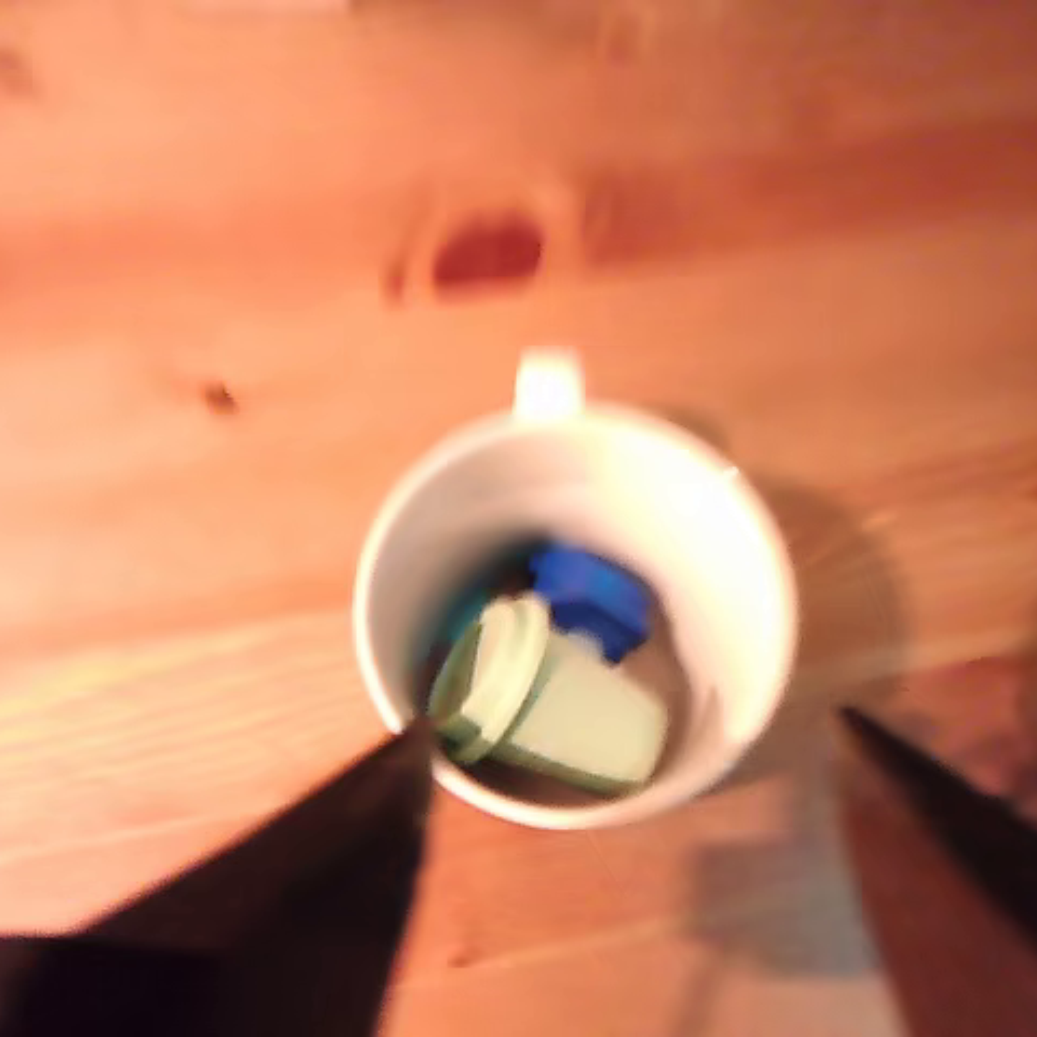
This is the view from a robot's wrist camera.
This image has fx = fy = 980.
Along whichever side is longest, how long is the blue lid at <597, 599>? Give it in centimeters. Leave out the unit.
3.4
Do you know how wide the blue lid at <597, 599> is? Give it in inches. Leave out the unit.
0.8
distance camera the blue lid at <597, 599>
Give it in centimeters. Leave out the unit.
22.6
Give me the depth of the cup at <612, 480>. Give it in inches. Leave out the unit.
8.4
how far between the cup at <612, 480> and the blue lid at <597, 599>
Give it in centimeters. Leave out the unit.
3.0
